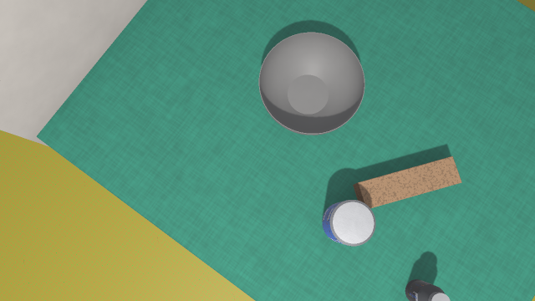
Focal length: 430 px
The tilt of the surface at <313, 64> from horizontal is 36 deg.
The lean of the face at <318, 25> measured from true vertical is 90 deg.
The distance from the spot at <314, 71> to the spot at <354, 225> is 31.5 cm.
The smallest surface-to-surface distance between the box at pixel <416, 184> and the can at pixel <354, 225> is 0.5 cm.
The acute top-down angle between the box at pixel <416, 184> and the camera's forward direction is 75 deg.
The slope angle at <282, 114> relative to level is 43 deg.
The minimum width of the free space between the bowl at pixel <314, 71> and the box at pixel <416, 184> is 10.1 cm.
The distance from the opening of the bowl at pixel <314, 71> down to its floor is 7.4 cm.
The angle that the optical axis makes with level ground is 81 deg.
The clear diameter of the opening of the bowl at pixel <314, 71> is 18.6 cm.
